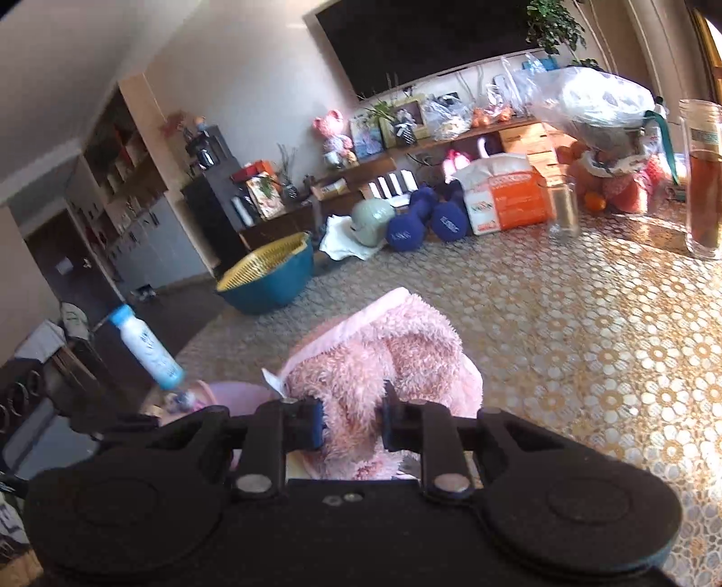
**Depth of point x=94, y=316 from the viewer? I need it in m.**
3.59

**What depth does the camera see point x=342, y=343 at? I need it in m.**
0.12

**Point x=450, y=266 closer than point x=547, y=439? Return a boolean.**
False

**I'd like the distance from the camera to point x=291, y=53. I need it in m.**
1.74

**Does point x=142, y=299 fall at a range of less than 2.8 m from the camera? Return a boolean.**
False

